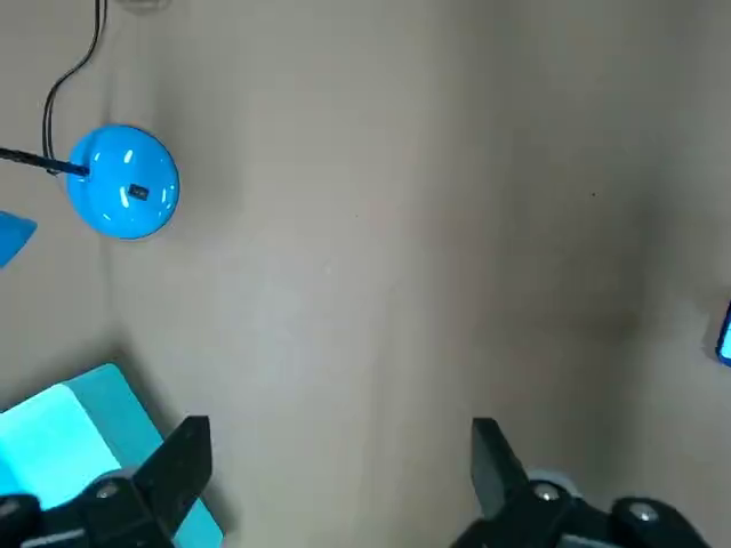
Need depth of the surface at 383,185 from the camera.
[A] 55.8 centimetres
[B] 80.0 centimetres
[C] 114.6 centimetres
[A] 55.8 centimetres
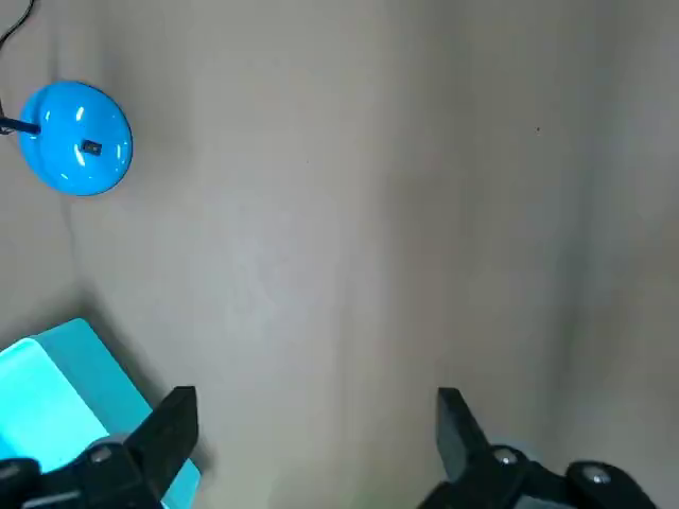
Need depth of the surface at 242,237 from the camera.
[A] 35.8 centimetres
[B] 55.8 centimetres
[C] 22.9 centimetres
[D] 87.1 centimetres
[B] 55.8 centimetres
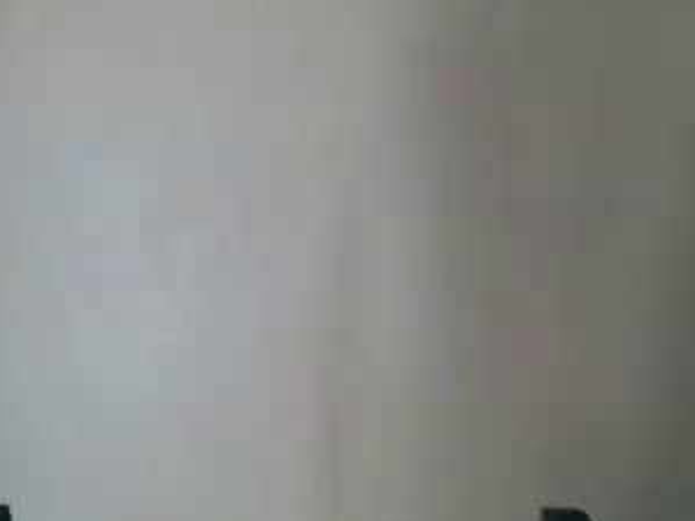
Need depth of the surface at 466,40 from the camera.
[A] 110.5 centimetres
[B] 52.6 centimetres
[B] 52.6 centimetres
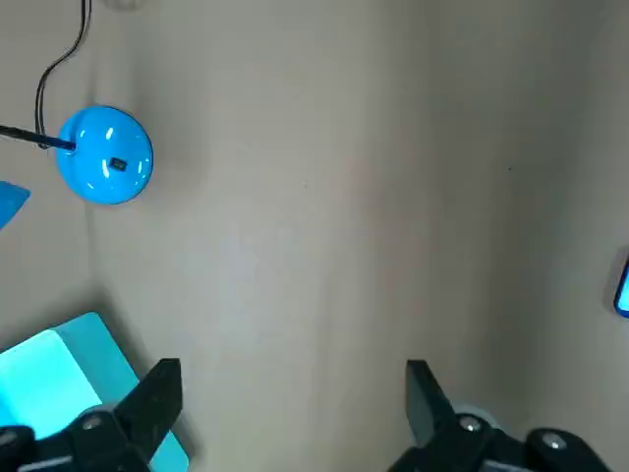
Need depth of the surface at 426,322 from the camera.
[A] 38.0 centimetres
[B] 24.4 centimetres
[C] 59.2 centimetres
[C] 59.2 centimetres
